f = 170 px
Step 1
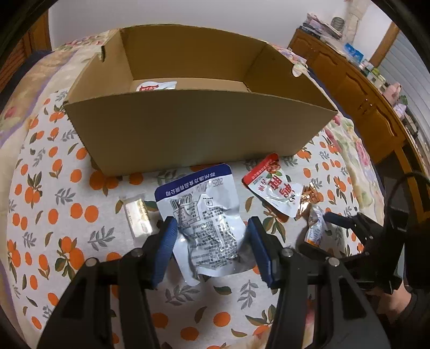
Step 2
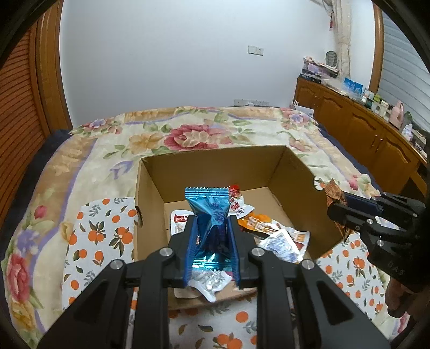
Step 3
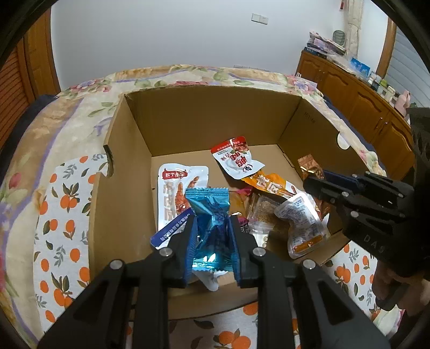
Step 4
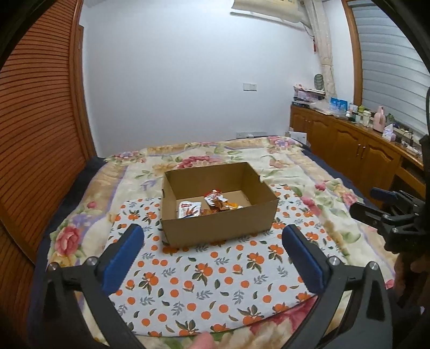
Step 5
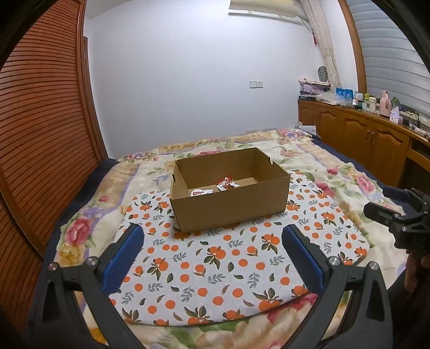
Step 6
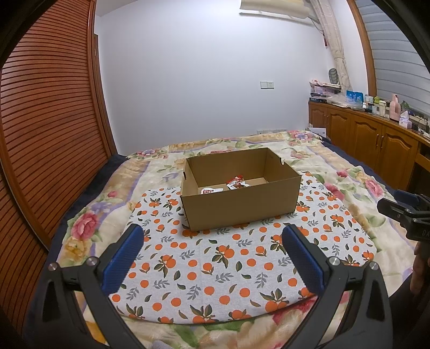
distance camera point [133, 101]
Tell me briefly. From the lens, point [133, 101] is about 166 centimeters away.
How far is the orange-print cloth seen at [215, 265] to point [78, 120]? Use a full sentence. The distance separating the orange-print cloth seen at [215, 265] and point [78, 120] is roughly 93 centimeters.
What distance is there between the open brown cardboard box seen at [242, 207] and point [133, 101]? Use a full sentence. The vector from the open brown cardboard box seen at [242, 207] to point [133, 101] has a length of 190 centimeters.
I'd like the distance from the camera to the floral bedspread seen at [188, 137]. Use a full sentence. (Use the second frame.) The depth at the floral bedspread seen at [188, 137] is 65 centimeters.
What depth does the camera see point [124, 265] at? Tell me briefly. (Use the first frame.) The distance between the lens and point [124, 265] is 6 centimeters.
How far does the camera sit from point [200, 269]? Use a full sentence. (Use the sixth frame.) Relative to the camera, point [200, 269] sits at a depth of 33 centimeters.
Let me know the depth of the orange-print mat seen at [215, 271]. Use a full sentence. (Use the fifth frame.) In camera coordinates, the orange-print mat seen at [215, 271] has a depth of 32 centimeters.
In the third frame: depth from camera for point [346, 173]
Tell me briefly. The range from the camera to point [346, 173] is 19 centimeters.
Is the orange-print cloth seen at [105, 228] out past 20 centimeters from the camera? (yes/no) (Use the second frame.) yes
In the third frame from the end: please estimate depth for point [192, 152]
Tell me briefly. The depth of point [192, 152] is 109 centimeters.
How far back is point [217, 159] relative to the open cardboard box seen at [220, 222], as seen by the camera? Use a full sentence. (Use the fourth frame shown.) From the viewpoint, point [217, 159] is farther than the open cardboard box seen at [220, 222] by approximately 61 centimeters.
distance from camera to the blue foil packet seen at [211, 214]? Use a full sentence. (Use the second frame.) The camera sees the blue foil packet seen at [211, 214] at a depth of 12 centimeters.
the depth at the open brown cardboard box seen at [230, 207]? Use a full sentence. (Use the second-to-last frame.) The open brown cardboard box seen at [230, 207] appears at a camera distance of 41 centimeters.
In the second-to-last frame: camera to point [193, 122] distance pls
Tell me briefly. Point [193, 122] appears at a camera distance of 186 centimeters.
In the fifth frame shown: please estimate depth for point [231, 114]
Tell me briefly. From the lens, point [231, 114] is about 188 centimeters away.
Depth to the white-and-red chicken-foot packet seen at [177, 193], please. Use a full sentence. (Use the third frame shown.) The camera sees the white-and-red chicken-foot packet seen at [177, 193] at a depth of 22 centimeters.
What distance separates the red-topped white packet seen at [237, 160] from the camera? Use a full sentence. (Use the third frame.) The photo places the red-topped white packet seen at [237, 160] at a depth of 28 centimeters.
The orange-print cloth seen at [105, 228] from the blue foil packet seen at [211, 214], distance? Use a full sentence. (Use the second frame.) Between the orange-print cloth seen at [105, 228] and the blue foil packet seen at [211, 214], the distance is 30 centimeters.
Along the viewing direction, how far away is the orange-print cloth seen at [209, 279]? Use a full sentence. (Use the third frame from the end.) The z-distance from the camera to the orange-print cloth seen at [209, 279] is 35 centimeters.
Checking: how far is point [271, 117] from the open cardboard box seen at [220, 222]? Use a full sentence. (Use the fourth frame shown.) From point [271, 117] to the open cardboard box seen at [220, 222] it is 195 centimeters.
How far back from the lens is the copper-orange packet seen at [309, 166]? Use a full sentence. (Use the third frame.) The z-distance from the camera to the copper-orange packet seen at [309, 166] is 15 centimeters.
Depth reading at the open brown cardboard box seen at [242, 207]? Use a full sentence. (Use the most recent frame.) Seen from the camera, the open brown cardboard box seen at [242, 207] lies at a depth of 41 centimeters.
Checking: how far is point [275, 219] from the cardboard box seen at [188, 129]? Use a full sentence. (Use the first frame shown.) The 3D distance between point [275, 219] and the cardboard box seen at [188, 129] comes to 17 centimeters.
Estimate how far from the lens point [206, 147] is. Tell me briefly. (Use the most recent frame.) The photo places point [206, 147] at a depth of 111 centimeters.
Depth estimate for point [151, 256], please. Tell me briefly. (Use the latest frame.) The depth of point [151, 256] is 37 centimeters.
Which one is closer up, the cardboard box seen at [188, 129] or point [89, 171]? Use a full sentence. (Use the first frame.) Comparing the cardboard box seen at [188, 129] and point [89, 171], the smaller distance from the camera belongs to the cardboard box seen at [188, 129].
